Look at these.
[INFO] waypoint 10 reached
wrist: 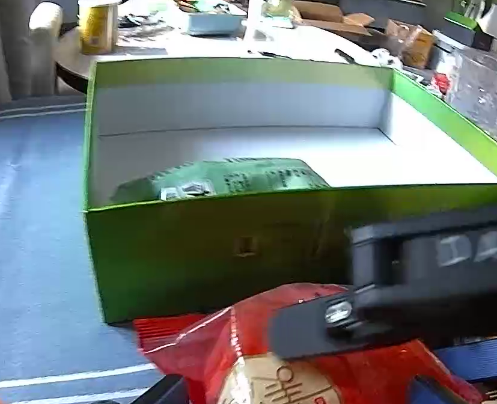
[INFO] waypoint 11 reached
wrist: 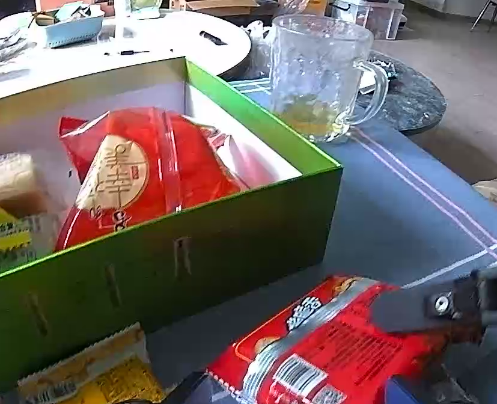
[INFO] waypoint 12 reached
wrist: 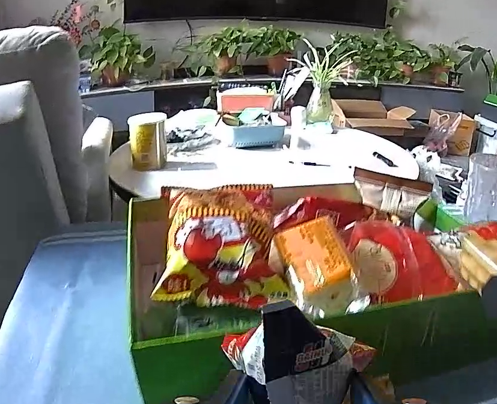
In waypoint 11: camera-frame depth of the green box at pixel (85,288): 7 inches
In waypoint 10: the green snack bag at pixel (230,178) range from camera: 10 inches
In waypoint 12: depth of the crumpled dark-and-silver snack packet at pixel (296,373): 5 inches
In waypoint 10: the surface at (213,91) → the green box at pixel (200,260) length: 8 inches
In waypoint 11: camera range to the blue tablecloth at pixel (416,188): 14 inches
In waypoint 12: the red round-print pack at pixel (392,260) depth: 13 inches
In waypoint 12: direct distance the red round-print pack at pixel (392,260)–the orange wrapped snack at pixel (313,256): 3 inches
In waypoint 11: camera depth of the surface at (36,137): 13 inches
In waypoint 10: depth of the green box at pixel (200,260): 8 inches
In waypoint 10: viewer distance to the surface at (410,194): 8 inches
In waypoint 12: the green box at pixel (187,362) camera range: 9 inches
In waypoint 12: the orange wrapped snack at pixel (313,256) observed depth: 12 inches
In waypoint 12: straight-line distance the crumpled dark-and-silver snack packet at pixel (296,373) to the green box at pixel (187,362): 5 inches
